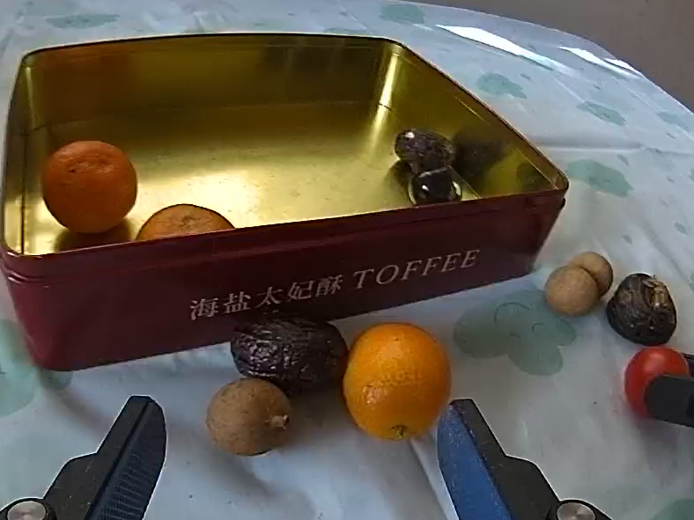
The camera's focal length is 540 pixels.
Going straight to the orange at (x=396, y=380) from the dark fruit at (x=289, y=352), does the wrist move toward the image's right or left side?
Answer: Right.
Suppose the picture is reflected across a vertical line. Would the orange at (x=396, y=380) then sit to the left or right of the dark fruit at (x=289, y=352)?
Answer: Left.
